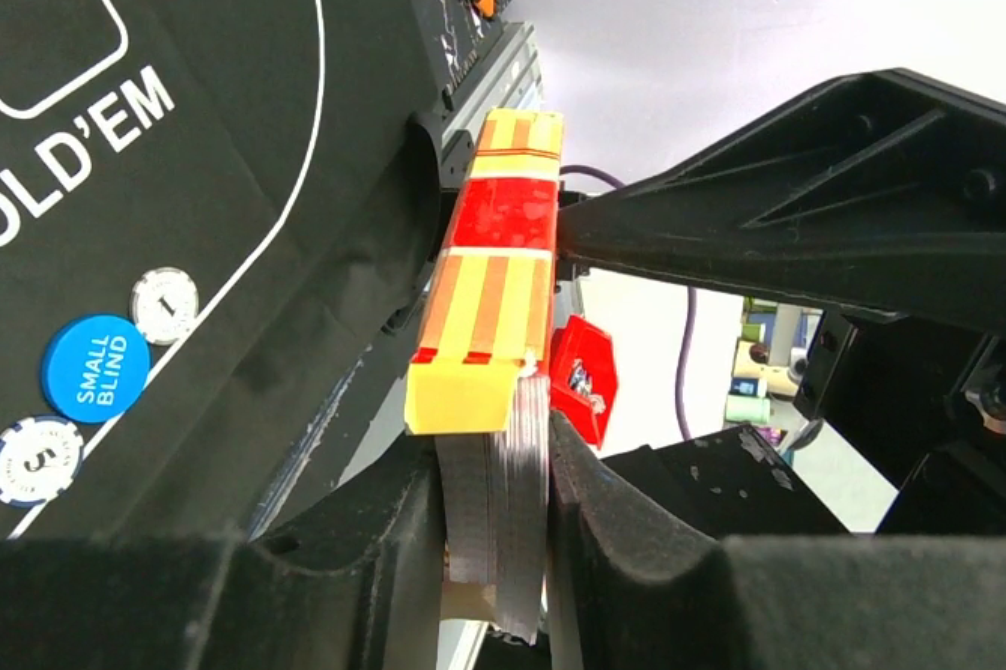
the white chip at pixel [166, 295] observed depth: 12.9 inches
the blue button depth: 11.6 inches
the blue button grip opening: 1.8 inches
